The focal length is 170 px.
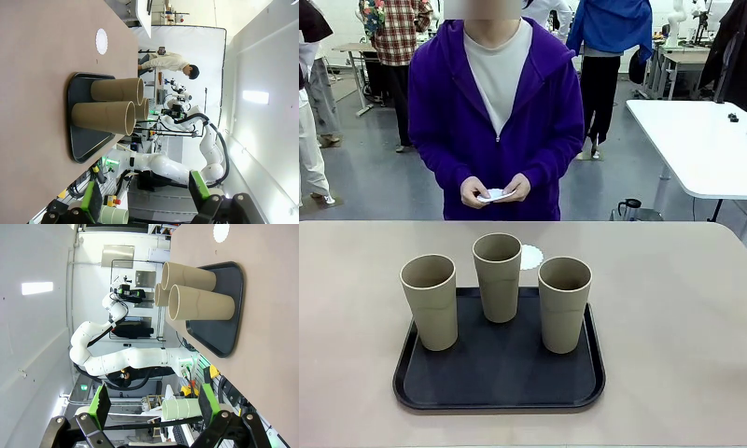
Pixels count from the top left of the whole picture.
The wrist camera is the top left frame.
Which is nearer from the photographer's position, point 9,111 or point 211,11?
point 9,111

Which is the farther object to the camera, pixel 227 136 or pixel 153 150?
pixel 227 136

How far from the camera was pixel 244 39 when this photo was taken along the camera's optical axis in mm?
2982

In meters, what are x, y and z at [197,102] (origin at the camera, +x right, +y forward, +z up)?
(1.063, 3.477, 0.277)

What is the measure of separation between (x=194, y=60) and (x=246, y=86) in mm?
1198

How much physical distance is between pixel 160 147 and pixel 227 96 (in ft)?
7.265

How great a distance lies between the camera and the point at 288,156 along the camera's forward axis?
1.484 m

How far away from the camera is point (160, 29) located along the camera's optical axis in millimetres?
3166

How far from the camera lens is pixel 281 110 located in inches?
69.43

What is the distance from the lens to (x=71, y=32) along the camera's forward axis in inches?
14.74

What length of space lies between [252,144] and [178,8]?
13.671 ft

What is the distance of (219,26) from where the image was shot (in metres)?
4.141

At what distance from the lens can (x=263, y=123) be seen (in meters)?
2.237

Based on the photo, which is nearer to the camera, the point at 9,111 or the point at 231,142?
the point at 9,111

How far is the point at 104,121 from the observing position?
0.393 metres

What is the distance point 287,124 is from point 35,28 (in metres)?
2.423

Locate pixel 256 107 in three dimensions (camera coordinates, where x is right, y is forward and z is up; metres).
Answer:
(1.913, 2.533, 0.147)
